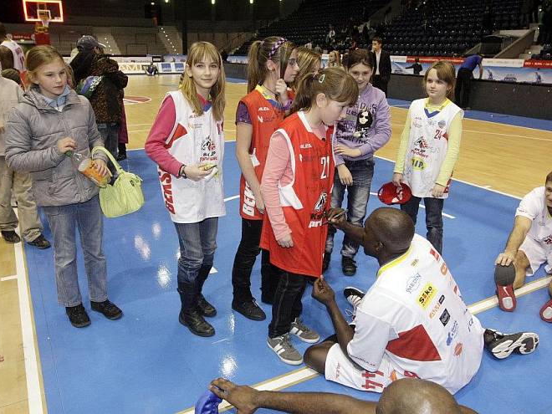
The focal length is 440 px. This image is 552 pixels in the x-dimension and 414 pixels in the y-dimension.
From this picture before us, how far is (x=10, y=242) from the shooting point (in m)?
4.33

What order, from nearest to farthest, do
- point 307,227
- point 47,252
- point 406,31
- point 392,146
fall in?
point 307,227 < point 47,252 < point 392,146 < point 406,31

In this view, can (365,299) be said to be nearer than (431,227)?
Yes

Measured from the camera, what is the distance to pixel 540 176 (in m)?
6.64

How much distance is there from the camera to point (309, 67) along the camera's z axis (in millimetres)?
2789

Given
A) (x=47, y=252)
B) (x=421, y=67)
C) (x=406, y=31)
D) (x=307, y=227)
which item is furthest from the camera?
(x=406, y=31)

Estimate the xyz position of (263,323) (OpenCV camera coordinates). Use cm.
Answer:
(-9, 83, 312)

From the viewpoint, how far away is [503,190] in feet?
19.8

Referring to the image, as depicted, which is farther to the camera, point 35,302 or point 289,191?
point 35,302

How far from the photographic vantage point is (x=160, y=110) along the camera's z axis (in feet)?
8.49

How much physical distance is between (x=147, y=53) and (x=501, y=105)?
26.2m

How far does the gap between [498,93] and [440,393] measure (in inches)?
531

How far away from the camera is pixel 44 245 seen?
417 cm

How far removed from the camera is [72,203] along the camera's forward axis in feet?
9.07

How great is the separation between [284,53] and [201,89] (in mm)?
549

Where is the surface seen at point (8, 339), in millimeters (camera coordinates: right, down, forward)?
(-1772, 882, 2885)

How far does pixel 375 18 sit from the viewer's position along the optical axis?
2412cm

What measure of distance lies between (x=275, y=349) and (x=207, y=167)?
4.00ft

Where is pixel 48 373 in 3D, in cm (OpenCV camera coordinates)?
(-135, 99, 258)

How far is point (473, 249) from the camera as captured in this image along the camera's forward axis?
435cm

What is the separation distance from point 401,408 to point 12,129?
253cm

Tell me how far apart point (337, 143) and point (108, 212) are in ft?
5.91

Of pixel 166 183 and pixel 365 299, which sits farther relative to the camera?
pixel 166 183
